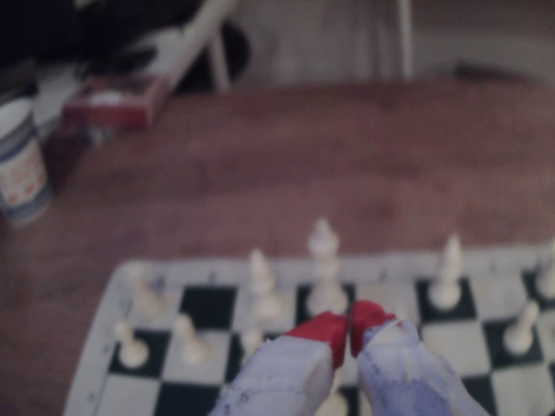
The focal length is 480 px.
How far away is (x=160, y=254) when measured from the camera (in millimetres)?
335

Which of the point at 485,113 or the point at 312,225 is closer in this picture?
the point at 312,225

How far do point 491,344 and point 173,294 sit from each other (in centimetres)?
20.2

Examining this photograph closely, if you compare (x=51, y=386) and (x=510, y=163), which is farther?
(x=510, y=163)

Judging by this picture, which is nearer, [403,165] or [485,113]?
[403,165]

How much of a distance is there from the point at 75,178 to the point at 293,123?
22.7cm

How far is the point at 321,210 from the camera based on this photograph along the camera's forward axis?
35.4 cm

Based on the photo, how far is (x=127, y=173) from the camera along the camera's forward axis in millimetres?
426

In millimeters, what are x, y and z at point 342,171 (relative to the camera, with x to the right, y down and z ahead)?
(53, -30, 391)

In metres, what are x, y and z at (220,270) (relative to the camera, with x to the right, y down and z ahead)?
(-0.039, 0.042, 0.316)

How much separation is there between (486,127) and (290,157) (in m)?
0.202

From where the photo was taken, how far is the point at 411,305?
0.275 metres

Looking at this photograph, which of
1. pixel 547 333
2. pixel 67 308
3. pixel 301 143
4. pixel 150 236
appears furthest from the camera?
pixel 301 143

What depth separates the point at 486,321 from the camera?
25.6cm

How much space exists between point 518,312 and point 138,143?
1.270 ft

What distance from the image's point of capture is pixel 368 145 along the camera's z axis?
42.1 cm

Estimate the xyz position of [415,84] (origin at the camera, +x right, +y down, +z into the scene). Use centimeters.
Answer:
(15.9, -14.6, 51.9)

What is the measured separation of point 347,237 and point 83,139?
0.335 meters

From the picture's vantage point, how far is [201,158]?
432mm

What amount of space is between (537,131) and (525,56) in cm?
69.8

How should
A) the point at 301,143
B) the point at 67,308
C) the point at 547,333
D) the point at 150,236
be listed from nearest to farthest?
the point at 547,333 < the point at 67,308 < the point at 150,236 < the point at 301,143

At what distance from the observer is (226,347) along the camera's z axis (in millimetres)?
265

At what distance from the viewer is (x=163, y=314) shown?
11.40 inches
